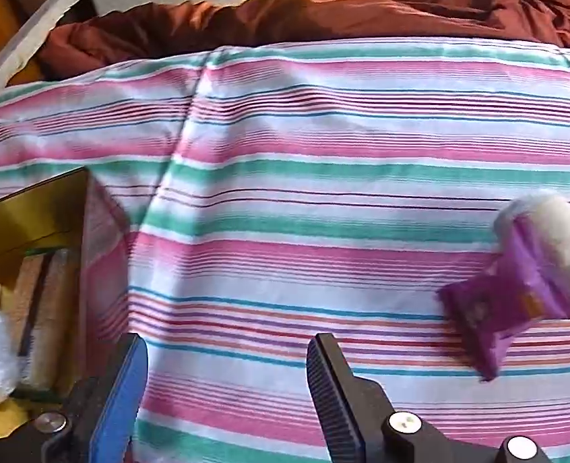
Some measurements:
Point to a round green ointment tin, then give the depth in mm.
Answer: No round green ointment tin in view, so I can't say.
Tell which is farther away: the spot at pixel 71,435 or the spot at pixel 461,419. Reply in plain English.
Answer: The spot at pixel 461,419 is the farther one.
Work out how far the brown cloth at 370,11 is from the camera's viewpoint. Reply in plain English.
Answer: 355 mm.
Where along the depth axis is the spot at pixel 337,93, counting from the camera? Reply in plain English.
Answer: Close to 313 mm.
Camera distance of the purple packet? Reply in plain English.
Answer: It's roughly 174 mm from the lens.
